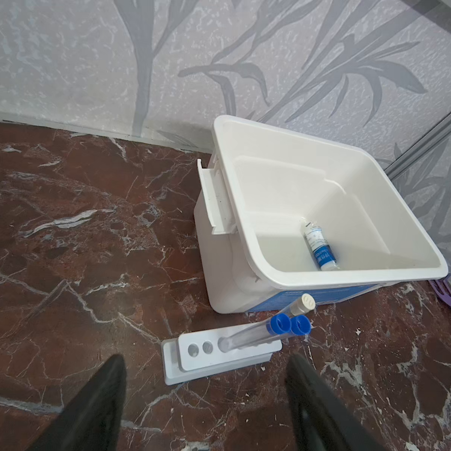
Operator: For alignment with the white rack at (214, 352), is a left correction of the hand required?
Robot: nope
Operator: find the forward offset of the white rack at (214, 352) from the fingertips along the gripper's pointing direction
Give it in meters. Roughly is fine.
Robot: 0.14 m
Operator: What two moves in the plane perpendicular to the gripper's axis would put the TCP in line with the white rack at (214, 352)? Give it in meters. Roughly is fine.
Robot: right by 0.01 m, down by 0.17 m
